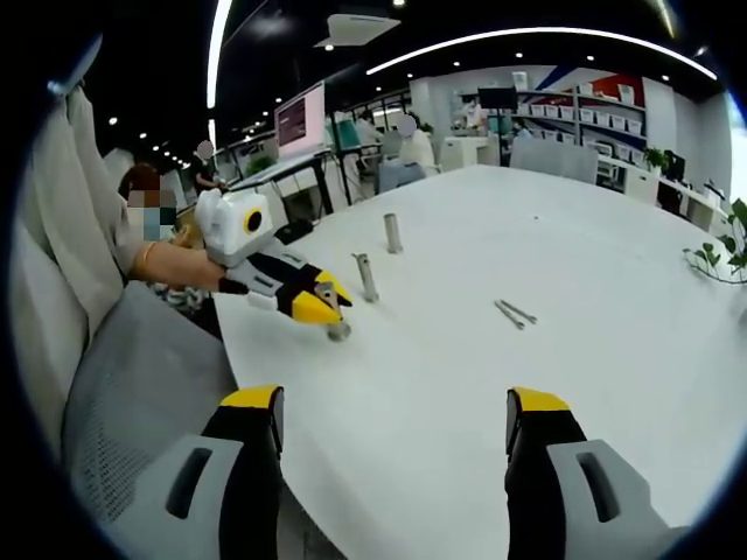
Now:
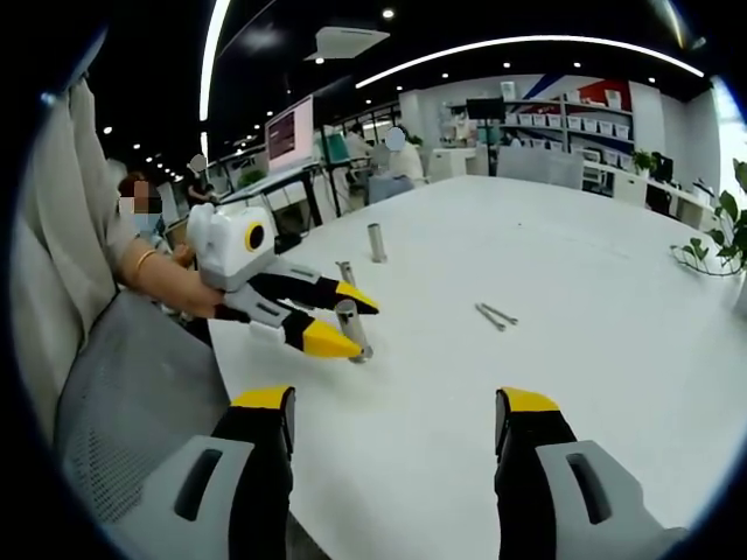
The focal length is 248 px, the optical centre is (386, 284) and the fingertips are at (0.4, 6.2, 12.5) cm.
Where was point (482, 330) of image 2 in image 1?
[500, 327]
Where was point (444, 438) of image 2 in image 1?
[455, 435]
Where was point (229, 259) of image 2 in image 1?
[230, 240]
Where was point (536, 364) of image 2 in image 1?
[551, 363]
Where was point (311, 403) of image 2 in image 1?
[317, 394]
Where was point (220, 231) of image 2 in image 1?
[222, 215]
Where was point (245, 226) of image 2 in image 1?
[245, 212]
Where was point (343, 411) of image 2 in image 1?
[348, 402]
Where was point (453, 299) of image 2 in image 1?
[469, 294]
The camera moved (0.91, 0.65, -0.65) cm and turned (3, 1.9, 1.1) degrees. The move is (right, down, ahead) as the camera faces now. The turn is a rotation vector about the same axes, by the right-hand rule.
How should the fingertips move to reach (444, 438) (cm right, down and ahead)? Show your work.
Same point in image 1: (455, 435)
Lens distortion: too large to triangulate
Depth by eye ≈ 15.8 cm
Right of the camera ≈ 4.3 cm
Down from the camera ≈ 11.7 cm
From the fingertips = (right, down, depth) - fingertips = (4.3, 11.7, 15.8) - (0.4, 6.2, 12.5) = (3.9, 5.5, 3.3) cm
Would closing now pinch that exact spot? no
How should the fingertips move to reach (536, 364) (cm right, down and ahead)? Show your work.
Same point in image 1: (551, 363)
Lens distortion: too large to triangulate
Depth by eye ≈ 19.4 cm
Right of the camera ≈ 14.1 cm
Down from the camera ≈ 7.6 cm
From the fingertips = (right, down, depth) - fingertips = (14.1, 7.6, 19.4) - (0.4, 6.2, 12.5) = (13.7, 1.4, 6.9) cm
Would closing now pinch that exact spot? no
